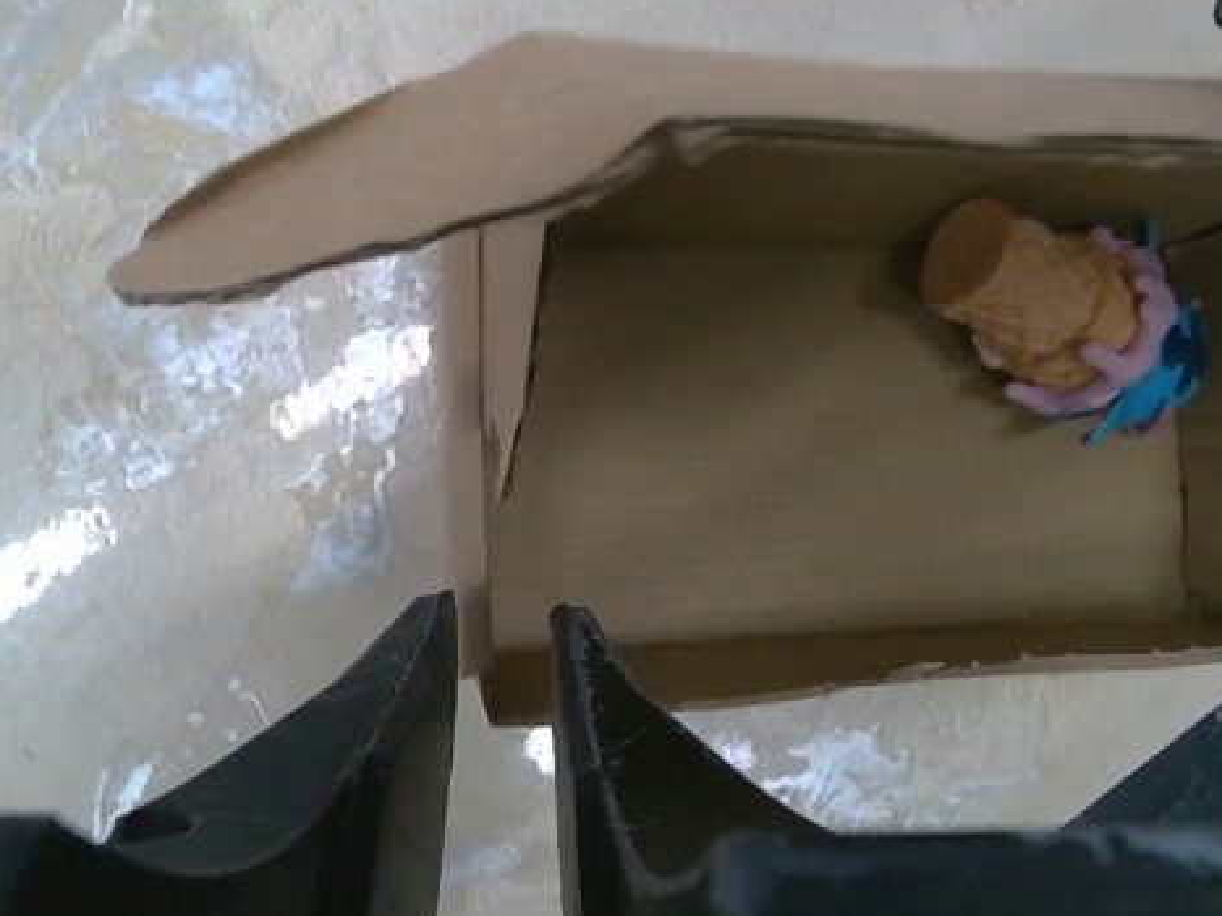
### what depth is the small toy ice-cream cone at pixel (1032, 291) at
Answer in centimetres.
20.9 centimetres.

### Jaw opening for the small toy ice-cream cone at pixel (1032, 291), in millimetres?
40 millimetres.

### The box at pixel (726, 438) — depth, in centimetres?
22.9 centimetres.

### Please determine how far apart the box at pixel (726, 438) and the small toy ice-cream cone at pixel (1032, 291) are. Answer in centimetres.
7.0 centimetres.

